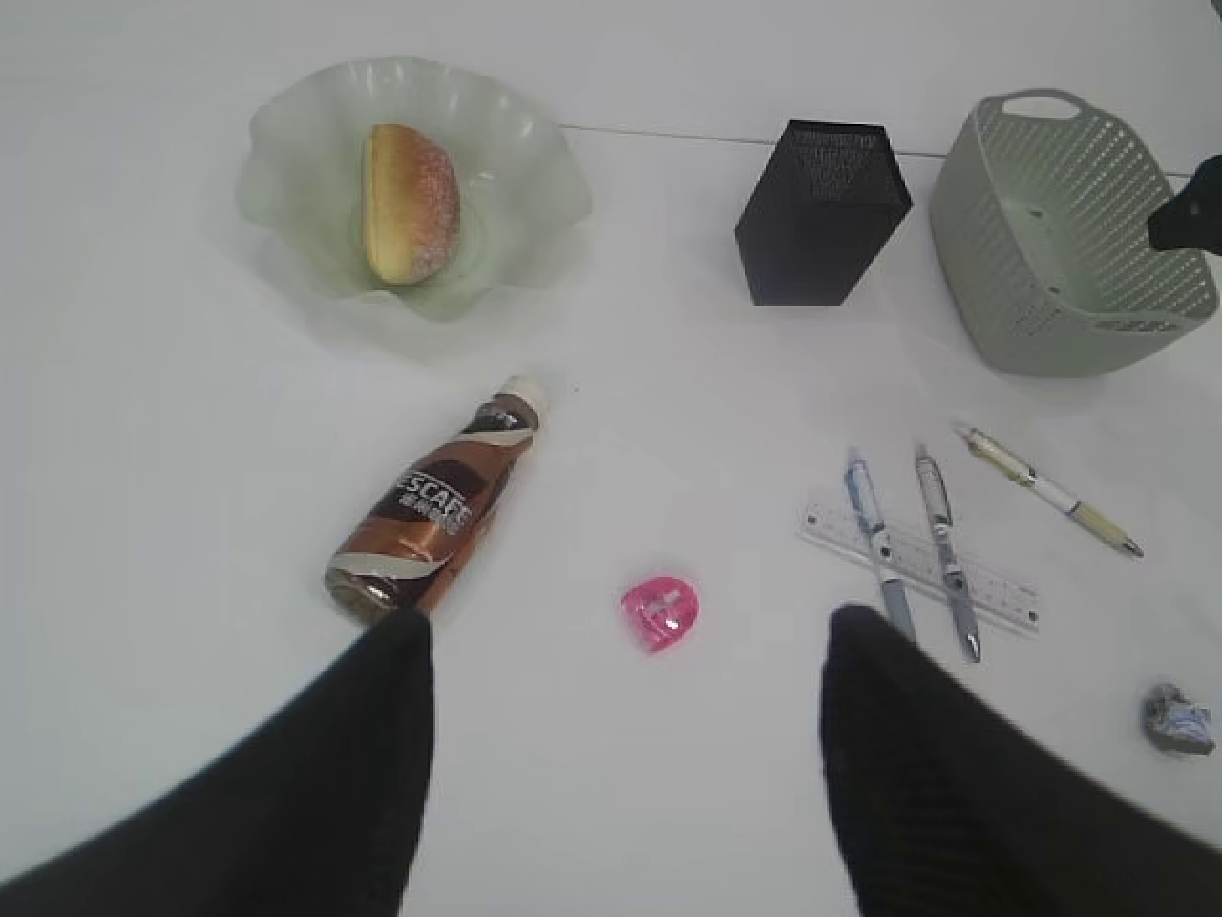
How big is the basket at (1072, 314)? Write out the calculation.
Physical span ≈ 22.4 cm
Edge pixels: (993, 98), (1120, 367)
Span in pixels = sqrt((1120 - 993)^2 + (367 - 98)^2) = 297 px
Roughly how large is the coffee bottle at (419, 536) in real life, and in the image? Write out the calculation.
Physical span ≈ 16.6 cm
Edge pixels: (355, 617), (539, 388)
Span in pixels = sqrt((539 - 355)^2 + (617 - 388)^2) = 294 px
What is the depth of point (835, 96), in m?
0.814
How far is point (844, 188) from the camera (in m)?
0.655
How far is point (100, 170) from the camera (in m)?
0.612
